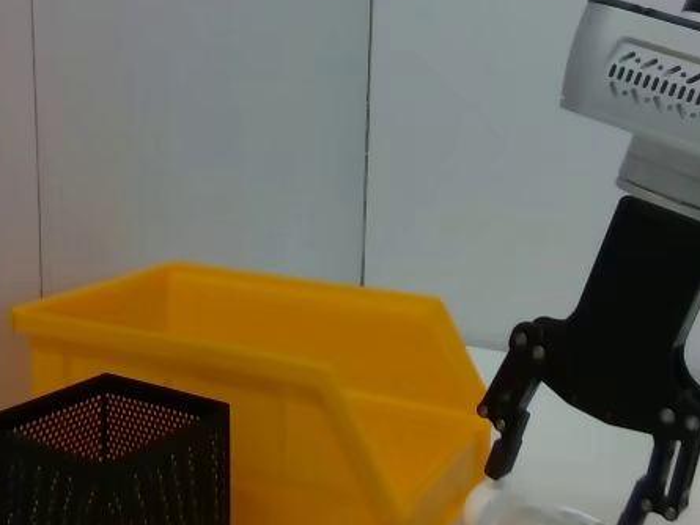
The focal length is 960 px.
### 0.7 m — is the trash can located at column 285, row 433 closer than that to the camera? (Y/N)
Y

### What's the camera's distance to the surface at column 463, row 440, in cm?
I'd estimate 49.5 cm.

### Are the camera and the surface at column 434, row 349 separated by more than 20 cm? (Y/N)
Y

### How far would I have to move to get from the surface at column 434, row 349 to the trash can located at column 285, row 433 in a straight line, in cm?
The distance is about 12.9 cm.

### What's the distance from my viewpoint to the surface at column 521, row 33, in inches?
Roughly 32.2 in from the viewpoint.

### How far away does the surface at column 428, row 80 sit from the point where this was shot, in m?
It's 0.859 m away.

